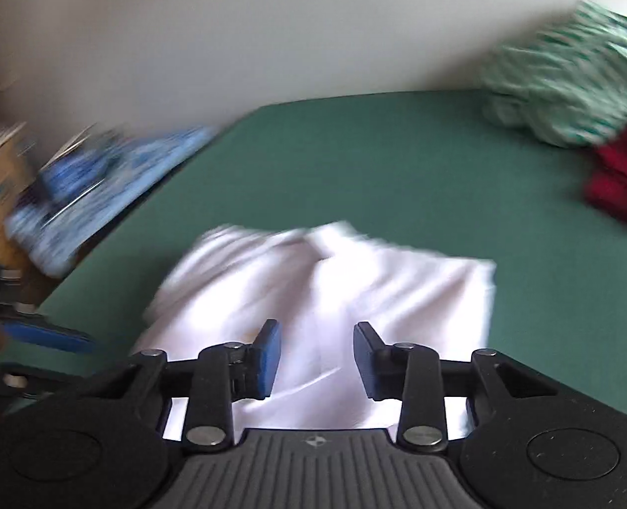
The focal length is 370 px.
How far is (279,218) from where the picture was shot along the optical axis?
15.22 inches

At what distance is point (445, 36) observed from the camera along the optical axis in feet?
1.61

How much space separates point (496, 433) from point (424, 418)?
1.4 centimetres

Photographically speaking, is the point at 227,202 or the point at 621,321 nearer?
the point at 621,321

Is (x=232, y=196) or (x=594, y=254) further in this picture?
(x=232, y=196)

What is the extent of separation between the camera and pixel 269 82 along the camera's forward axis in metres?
0.69

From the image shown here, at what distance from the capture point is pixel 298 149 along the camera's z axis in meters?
0.51

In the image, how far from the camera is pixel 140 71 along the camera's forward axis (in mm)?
799

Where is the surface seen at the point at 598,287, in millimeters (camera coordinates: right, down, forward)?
(204, 26, 205)

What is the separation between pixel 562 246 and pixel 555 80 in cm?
22.8

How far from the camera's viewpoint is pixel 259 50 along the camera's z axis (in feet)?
2.12

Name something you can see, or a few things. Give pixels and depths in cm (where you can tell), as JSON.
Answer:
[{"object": "white garment", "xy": [339, 292]}, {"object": "striped garment", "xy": [588, 79], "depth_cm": 29.7}]

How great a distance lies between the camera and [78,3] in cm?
69.9

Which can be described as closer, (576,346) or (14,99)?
(576,346)

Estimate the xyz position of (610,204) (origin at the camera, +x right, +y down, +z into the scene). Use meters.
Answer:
(0.265, -0.041, 0.247)

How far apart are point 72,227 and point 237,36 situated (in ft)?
1.65

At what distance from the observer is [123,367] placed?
0.08 metres

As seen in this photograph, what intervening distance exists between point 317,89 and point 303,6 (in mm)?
169
